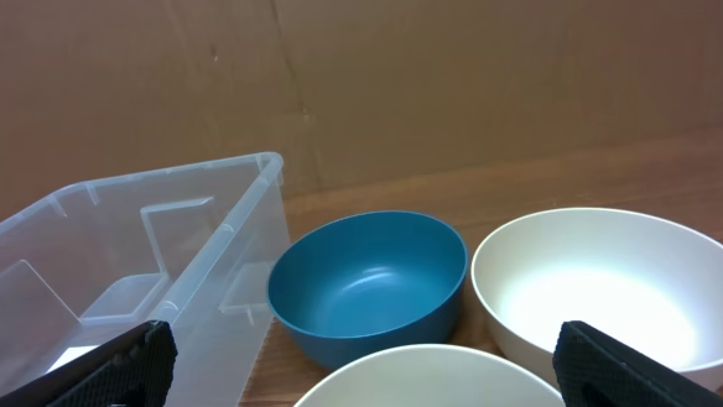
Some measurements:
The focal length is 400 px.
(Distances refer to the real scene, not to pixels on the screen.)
The point at [170, 144] to the point at [406, 215], how far? Tell me briefly.
Answer:
Somewhere around 423 mm.
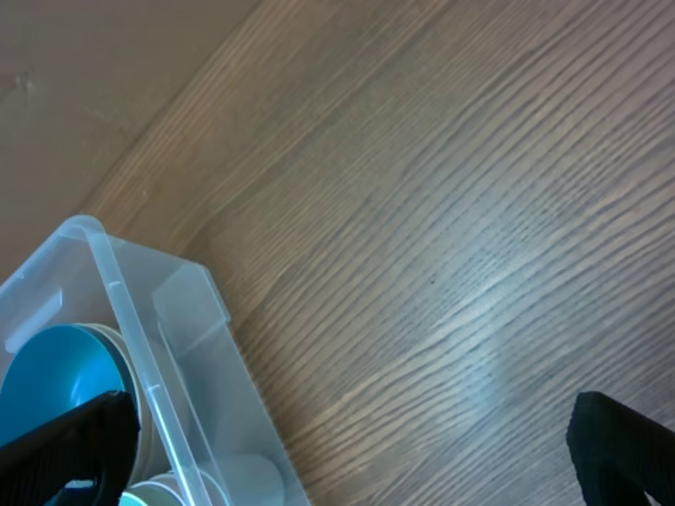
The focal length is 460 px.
The point at [298, 110] to the point at [224, 449], how far? Tell me briefly.
Answer:
Somewhere around 321 mm.
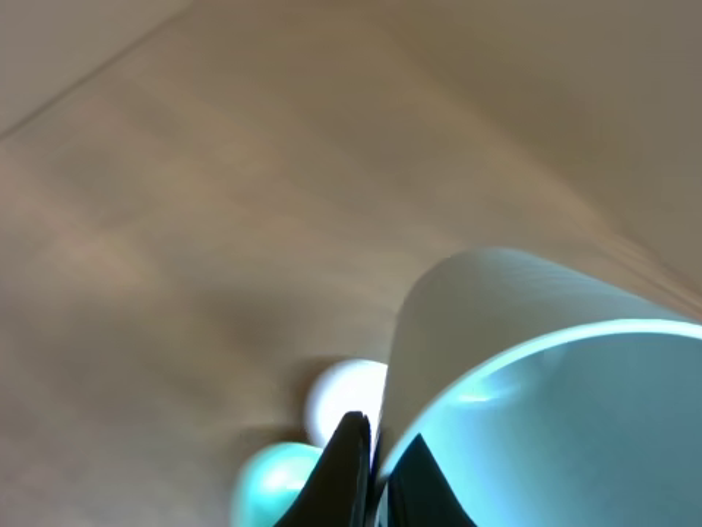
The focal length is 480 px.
The point at [98, 278] to the point at [313, 87], how far? Tell me briefly.
Answer:
Somewhere around 290 mm.
